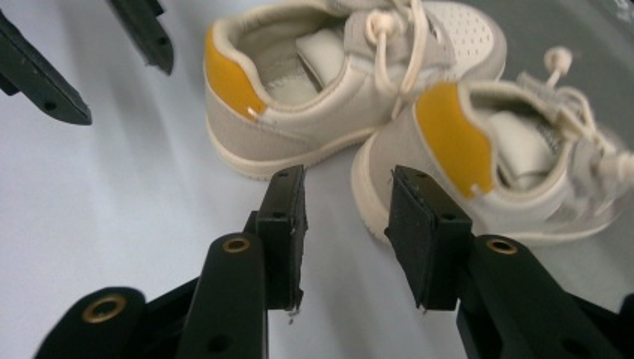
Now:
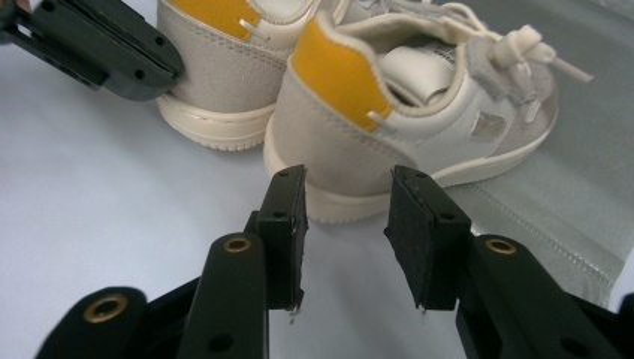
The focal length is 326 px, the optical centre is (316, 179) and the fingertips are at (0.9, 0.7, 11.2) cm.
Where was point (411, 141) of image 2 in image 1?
[495, 214]
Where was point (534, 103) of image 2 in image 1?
[608, 201]
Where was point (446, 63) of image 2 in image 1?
[544, 145]
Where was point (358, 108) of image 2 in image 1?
[466, 179]
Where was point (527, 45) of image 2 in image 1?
[630, 171]
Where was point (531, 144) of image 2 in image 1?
[587, 232]
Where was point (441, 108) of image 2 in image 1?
[532, 196]
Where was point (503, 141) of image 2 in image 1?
[565, 225]
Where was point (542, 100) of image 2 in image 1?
[616, 198]
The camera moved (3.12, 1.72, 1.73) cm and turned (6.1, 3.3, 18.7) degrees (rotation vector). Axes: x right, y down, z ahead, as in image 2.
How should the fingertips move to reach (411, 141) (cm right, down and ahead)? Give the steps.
Same point in image 1: (495, 214)
Lens distortion: small
Without the rotation = (495, 214) rotated by (-6.1, -3.3, -18.7) degrees = (480, 192)
Disparity in x = 480 - 411 = 69 px
Pixels from centre = 480 - 316 = 164 px
Depth = (focal length × move right - pixels from centre × move ahead) / disparity = (326 × 3.12 - 164 × 1.73) / 69 = (1017.12 - 283.72) / 69 = 733.4 / 69 = 10.6 cm
Right of the camera = (x - centre x) × depth / focal length = (411 - 316) × 10.6 / 326 = 3.1 cm
Down from the camera = (y - centre y) × depth / focal length = (141 - 179) × 10.6 / 326 = -1.2 cm
Offset = (right, down, depth) - fingertips = (3.1, -1.2, 10.6) - (0.9, 0.7, 11.2) = (2.2, -1.9, -0.6) cm
Would the fingertips close on that exact spot? no
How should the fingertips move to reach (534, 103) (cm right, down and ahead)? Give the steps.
Same point in image 1: (608, 201)
Lens distortion: small
Without the rotation = (608, 201) rotated by (-6.1, -3.3, -18.7) degrees = (573, 146)
Disparity in y = 146 - 103 = 43 px
Pixels from centre = 146 - 179 = -33 px
Depth = (focal length × move down - pixels from centre × move ahead) / disparity = (326 × 1.72 - (-33) × 1.73) / 43 = (560.72 - (-57.09)) / 43 = 617.81 / 43 = 14.4 cm
Right of the camera = (x - centre x) × depth / focal length = (534 - 316) × 14.4 / 326 = 9.6 cm
Down from the camera = (y - centre y) × depth / focal length = (103 - 179) × 14.4 / 326 = -3.4 cm
Offset = (right, down, depth) - fingertips = (9.6, -3.4, 14.4) - (0.9, 0.7, 11.2) = (8.7, -4.1, 3.2) cm
Would the fingertips close on that exact spot? no
